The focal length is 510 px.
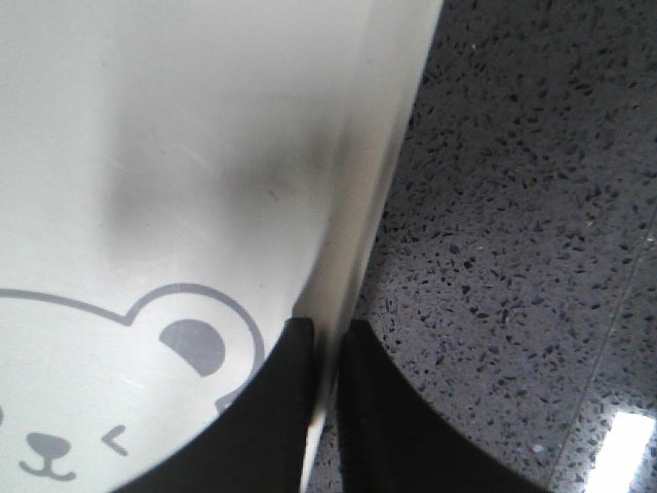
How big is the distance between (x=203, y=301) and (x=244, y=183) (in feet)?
0.127

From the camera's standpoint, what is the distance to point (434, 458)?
0.216 feet

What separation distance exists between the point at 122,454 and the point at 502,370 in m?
0.120

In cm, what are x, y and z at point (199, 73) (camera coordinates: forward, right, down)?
(11.2, -2.9, -3.4)

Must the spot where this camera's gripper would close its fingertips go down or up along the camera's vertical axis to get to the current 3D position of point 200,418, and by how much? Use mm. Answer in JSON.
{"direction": "down", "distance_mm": 25}

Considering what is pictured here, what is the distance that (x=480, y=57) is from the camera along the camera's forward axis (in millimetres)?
142

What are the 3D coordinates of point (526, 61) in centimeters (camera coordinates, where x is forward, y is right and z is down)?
(14.2, 5.4, -4.6)

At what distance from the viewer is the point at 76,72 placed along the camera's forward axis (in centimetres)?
11.0

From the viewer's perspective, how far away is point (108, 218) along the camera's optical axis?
0.131 meters

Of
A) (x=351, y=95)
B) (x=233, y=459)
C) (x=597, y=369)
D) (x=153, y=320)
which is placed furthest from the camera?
(x=597, y=369)

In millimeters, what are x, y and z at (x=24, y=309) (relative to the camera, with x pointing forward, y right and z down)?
(138, -83, 22)

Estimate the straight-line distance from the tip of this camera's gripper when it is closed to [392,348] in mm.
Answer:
48

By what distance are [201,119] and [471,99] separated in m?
0.076

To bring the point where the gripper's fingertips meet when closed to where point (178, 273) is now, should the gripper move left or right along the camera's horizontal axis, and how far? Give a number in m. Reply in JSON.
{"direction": "left", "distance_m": 0.041}

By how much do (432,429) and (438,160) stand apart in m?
0.091

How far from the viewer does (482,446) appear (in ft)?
0.555

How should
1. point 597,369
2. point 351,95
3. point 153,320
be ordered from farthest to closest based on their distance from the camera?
point 597,369, point 153,320, point 351,95

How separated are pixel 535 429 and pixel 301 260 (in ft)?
0.324

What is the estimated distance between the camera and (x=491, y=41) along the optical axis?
14.1 centimetres

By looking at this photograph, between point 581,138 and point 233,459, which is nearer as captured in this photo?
point 233,459

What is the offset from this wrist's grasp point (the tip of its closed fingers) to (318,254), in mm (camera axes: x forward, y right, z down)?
(12, -3, -23)

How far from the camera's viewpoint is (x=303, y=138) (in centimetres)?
11.6

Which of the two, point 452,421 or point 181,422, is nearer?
point 181,422

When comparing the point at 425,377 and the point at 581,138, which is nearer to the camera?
the point at 581,138

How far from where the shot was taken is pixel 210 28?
4.32 inches

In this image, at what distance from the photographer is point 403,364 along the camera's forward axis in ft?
0.539
